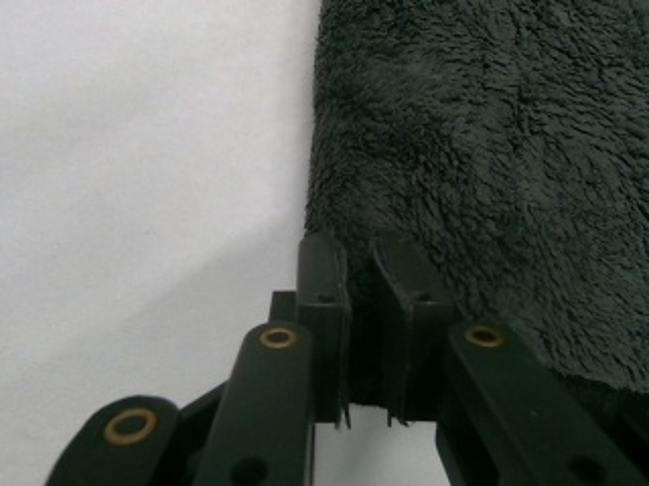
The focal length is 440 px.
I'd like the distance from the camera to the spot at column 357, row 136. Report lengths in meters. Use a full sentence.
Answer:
The spot at column 357, row 136 appears at a camera distance of 0.11 meters.
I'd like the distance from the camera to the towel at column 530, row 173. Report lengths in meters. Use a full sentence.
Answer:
The towel at column 530, row 173 appears at a camera distance of 0.12 meters.
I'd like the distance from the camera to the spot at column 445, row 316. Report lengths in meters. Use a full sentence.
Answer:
The spot at column 445, row 316 appears at a camera distance of 0.07 meters.
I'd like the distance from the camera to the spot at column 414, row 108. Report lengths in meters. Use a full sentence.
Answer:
The spot at column 414, row 108 appears at a camera distance of 0.12 meters.
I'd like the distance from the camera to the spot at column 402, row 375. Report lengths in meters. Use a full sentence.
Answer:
The spot at column 402, row 375 appears at a camera distance of 0.08 meters.
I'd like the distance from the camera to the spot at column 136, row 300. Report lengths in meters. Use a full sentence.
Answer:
The spot at column 136, row 300 appears at a camera distance of 0.11 meters.
